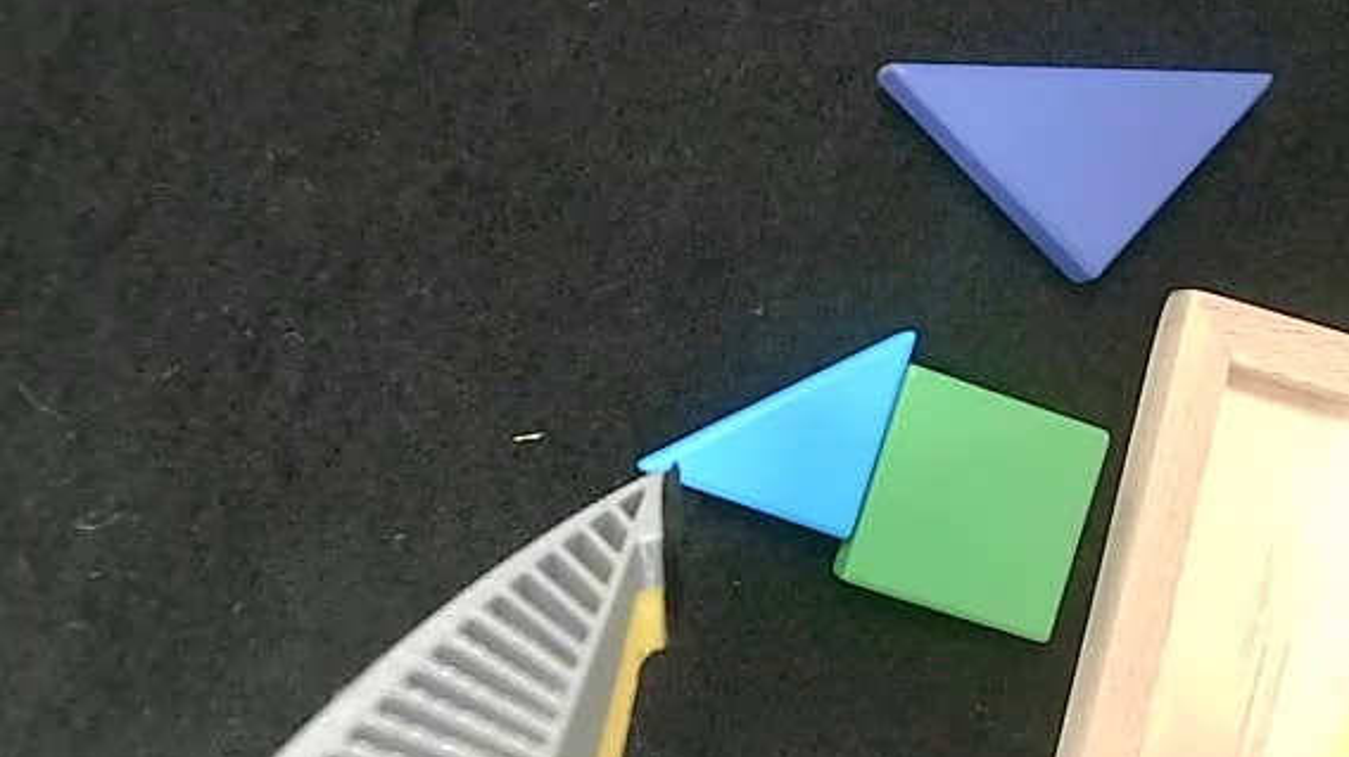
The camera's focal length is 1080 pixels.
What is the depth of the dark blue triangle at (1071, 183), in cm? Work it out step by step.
Actual size ≈ 3.3 cm
Opposite edges: (1068, 278), (1075, 67)
Size in pixels = √((1075 − 1068)² + (278 − 67)²) = 211 px
Depth = focal length × actual size / size in pixels = 1080 × 3.3 / 211 = 16.9 cm
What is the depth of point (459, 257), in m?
0.163
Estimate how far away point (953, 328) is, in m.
0.174
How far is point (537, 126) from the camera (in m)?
0.165
